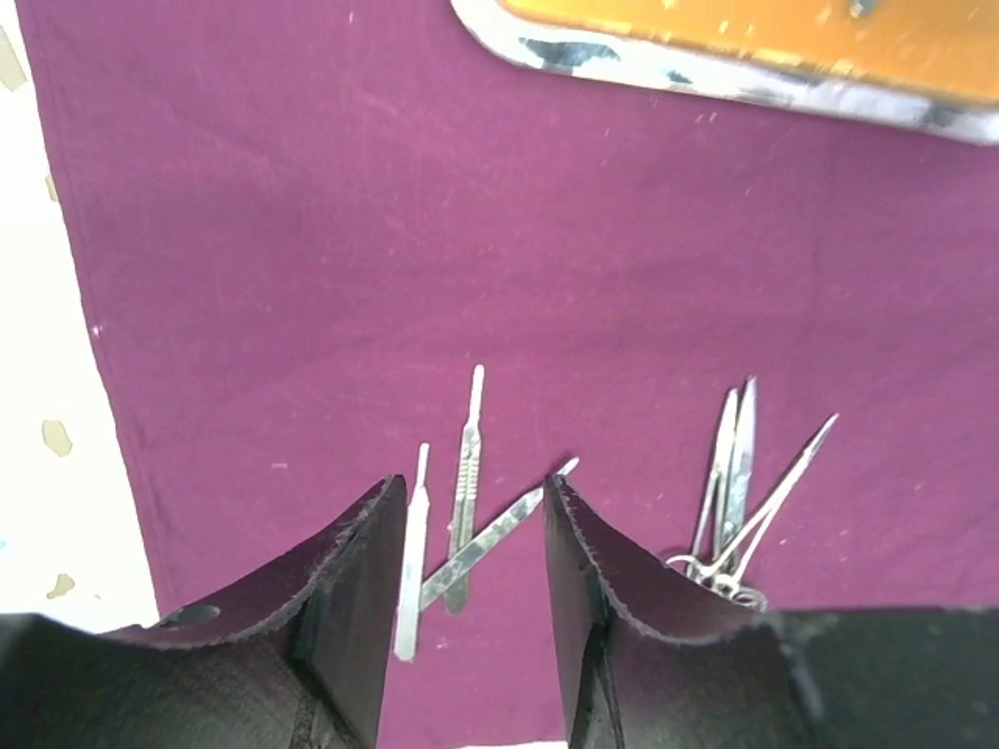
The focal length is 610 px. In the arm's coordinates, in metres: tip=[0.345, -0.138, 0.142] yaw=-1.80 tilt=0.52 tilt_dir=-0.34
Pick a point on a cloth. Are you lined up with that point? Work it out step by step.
Cloth: at (331, 209)
Spot straight below the gripper: (469, 342)
Offset right in the image ≈ -0.054 m
Offset up in the image ≈ 0.056 m
Image right, in the arm's axes = (cos(yaw), sin(yaw)) = (cos(-1.80), sin(-1.80)) = (-0.227, -0.974)
Image up, in the arm's axes = (-sin(yaw), cos(yaw)) = (0.974, -0.227)
Move = offset right · image right + offset up · image up = -0.054 · (-0.227, -0.974) + 0.056 · (0.974, -0.227) = (0.067, 0.040) m
Goal = tip + move = (0.345, -0.138) + (0.067, 0.040) = (0.412, -0.098) m
Length of the move = √(0.067² + 0.040²) = 0.078 m
Lined up (within 0.02 m)? 0.078 ≥ 0.02, so no
